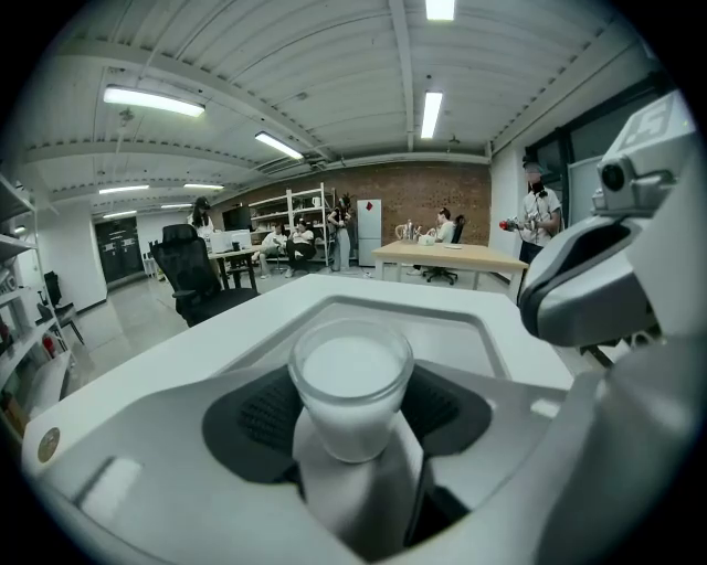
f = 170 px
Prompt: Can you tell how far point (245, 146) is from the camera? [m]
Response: about 2.418 meters

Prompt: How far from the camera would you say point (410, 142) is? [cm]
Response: about 251.3 centimeters

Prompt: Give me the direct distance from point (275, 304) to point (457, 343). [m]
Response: about 0.327 meters

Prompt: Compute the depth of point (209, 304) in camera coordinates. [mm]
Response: about 969 millimeters

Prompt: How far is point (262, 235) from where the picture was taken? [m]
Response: about 4.429 meters

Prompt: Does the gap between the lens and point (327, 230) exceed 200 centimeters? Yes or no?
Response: yes

